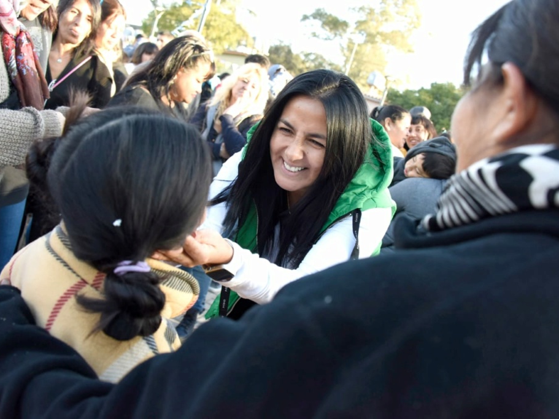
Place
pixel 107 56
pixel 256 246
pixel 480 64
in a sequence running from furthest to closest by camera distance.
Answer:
pixel 107 56, pixel 256 246, pixel 480 64

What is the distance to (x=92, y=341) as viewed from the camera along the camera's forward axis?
1049 mm

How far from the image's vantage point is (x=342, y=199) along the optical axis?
2.08m

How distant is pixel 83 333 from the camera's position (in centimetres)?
105

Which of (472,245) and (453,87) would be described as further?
(453,87)

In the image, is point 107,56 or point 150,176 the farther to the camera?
point 107,56

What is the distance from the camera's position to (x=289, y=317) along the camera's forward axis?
71cm

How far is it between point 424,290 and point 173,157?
61cm

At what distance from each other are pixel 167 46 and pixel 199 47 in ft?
0.73

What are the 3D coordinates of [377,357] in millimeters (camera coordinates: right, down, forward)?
(133, 202, 674)

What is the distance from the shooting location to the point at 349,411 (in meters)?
0.67

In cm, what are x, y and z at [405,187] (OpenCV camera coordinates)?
(85, -15, 336)

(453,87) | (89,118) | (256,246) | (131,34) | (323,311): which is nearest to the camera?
(323,311)

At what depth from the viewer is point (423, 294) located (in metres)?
0.69

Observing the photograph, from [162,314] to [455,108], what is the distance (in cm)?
78

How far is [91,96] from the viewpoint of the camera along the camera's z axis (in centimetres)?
309

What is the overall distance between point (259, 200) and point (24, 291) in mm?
1273

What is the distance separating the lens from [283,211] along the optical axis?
90.7 inches

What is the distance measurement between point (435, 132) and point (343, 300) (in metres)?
6.27

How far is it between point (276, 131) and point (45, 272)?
1388mm

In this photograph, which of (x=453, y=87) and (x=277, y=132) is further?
(x=453, y=87)

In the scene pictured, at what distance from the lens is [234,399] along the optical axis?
2.32 ft

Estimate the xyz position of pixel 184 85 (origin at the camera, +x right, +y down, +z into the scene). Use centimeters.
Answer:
(-64, -83, 329)
